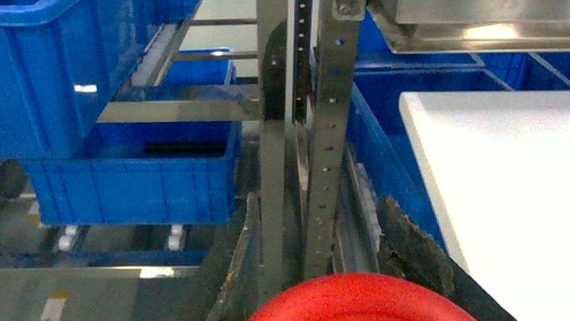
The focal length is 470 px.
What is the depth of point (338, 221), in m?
0.89
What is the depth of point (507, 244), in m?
0.39
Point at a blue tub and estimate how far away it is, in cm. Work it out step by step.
Pixel: (190, 162)
Edges: (29, 174), (233, 172)
Size in the image = √((233 − 29)² + (174 − 172)²) = 204 px
Physical size ≈ 41.0 cm
Depth = focal length × physical size / size in the image = 470 × 41.0 / 204 = 94.5 cm
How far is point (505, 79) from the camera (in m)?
1.21
